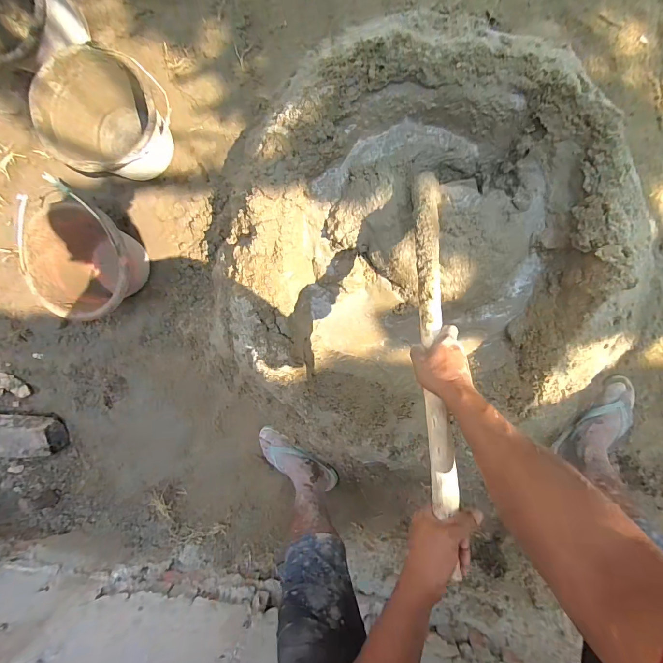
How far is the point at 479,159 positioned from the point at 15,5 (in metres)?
1.32

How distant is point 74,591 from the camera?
1.04 metres

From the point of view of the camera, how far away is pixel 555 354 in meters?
0.72

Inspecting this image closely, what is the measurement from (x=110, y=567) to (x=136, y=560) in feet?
0.25

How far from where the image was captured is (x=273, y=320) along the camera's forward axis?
2.569 feet

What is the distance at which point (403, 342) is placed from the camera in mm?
887

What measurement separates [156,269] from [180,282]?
0.267 feet

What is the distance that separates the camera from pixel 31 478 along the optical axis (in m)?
1.24

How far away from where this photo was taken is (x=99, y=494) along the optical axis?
1247mm

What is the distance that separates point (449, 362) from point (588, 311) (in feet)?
1.32

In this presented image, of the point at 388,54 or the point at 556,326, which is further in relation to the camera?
the point at 556,326

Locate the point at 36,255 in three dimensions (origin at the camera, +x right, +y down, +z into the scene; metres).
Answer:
(-0.778, -0.200, 0.908)

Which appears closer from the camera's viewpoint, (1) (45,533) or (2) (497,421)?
(2) (497,421)

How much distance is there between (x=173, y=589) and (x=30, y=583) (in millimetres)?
432

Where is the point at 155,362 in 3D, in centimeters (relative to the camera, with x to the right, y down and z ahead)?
(-58.0, 10.1, 113.9)

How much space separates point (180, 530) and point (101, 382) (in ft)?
1.89

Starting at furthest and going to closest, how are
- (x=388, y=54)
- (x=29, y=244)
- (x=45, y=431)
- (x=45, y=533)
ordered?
(x=45, y=533), (x=45, y=431), (x=29, y=244), (x=388, y=54)

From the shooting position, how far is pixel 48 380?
1193 millimetres

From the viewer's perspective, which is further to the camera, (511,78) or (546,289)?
(546,289)

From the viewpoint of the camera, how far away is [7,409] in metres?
1.24

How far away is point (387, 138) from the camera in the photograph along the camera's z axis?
755 millimetres

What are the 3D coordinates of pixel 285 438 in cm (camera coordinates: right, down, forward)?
(-13.7, 32.0, 103.4)

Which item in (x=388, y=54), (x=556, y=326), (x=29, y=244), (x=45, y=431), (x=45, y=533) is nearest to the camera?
(x=388, y=54)
